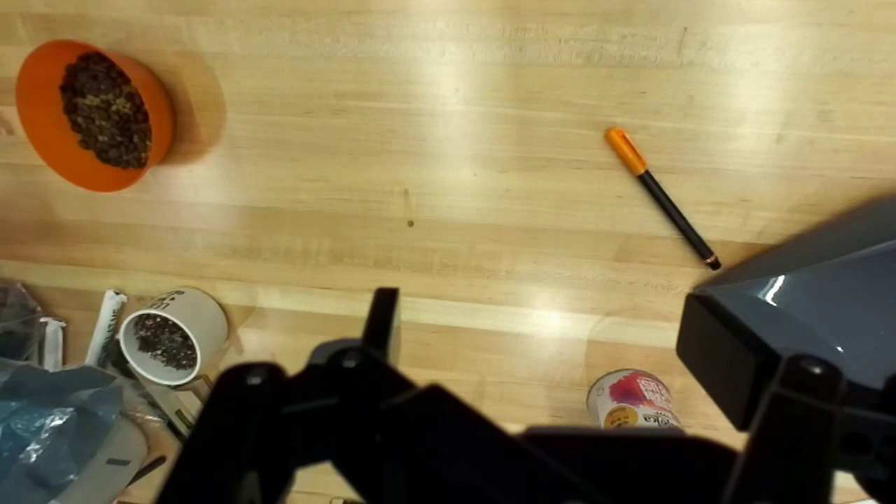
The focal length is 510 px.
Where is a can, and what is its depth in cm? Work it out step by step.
Position in the image: (629, 403)
Edge pixels: (586, 399), (670, 398)
Size in pixels = sqrt((670 - 586)^2 + (399 - 398)^2) = 84 px
True size: about 7.4 cm
Distance from the camera = focal length * true size / size in pixels = 510 * 7.4 / 84 = 44.9 cm
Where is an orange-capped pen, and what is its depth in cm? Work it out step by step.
Position in the image: (665, 200)
Edge pixels: (610, 129), (715, 270)
Size in pixels = sqrt((715 - 610)^2 + (270 - 129)^2) = 176 px
True size: about 14.6 cm
Distance from the camera = focal length * true size / size in pixels = 510 * 14.6 / 176 = 42.3 cm
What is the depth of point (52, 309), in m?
0.544
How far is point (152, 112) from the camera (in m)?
0.396
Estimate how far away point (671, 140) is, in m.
0.392
